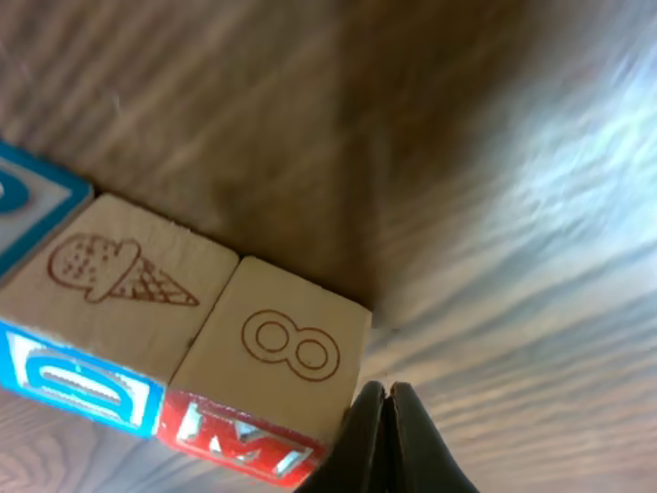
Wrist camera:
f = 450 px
### Estimate the cream-faced block at (93, 319)'s real width, not how big it looks in the image. Roughly is fine.
Roughly 3 centimetres.

### Find the depth of the cream picture cube at (18, 197). Roughly is fine.
Depth: 8 centimetres.

### From the camera, how far is the cream-faced block at (93, 319)? Roughly is fine.
Roughly 8 centimetres from the viewpoint.

### how far away is the cream picture cube at (18, 197) from the cream-faced block at (93, 319)
Roughly is fine.
Somewhere around 3 centimetres.

